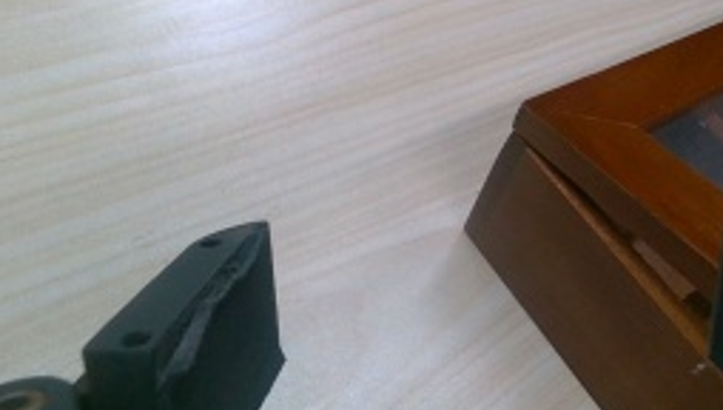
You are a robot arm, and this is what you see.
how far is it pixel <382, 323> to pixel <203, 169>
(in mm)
The distance of pixel <382, 323> from pixel <203, 169> is about 79 mm.
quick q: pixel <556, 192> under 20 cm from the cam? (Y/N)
Y
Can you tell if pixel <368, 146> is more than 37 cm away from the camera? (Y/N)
N
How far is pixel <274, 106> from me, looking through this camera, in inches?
Seen from the camera, pixel <274, 106> lies at a depth of 9.1 in.
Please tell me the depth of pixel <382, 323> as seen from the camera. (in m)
Looking through the camera, pixel <382, 323> is about 0.189 m away.
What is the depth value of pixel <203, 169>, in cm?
Pixel <203, 169> is at a depth of 21.2 cm.
